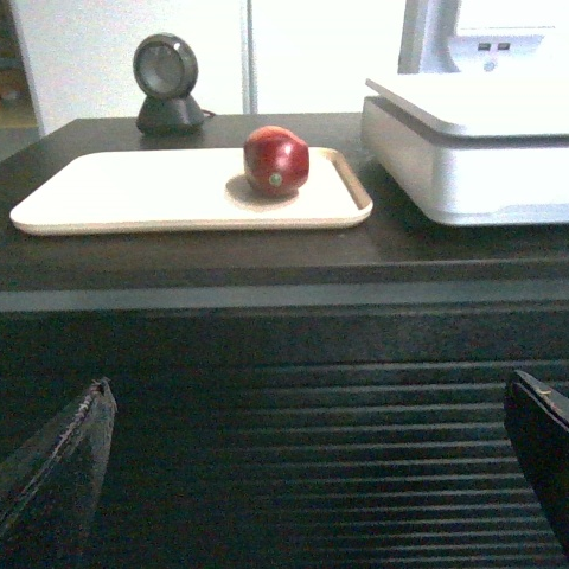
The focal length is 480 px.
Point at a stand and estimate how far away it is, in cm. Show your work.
Position in the image: (167, 83)
Endpoints: (165, 33), (172, 132)
Size in pixels = √((172 − 165)² + (132 − 33)²) = 99 px
Actual size ≈ 13.2 cm
Distance = focal length × actual size / size in pixels = 480 × 13.2 / 99 = 64.0 cm
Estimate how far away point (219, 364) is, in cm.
35.5
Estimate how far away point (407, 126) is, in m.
0.390
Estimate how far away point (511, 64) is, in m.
0.599
